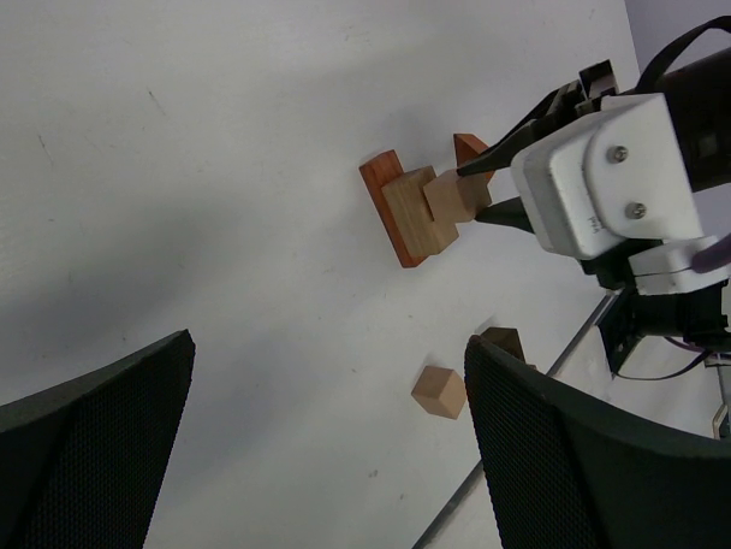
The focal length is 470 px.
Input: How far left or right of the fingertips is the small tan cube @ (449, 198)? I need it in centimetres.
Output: Right by 7.4 centimetres
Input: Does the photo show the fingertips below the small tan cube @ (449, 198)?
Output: Yes
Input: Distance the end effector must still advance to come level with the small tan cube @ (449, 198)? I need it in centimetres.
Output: 16.6 centimetres
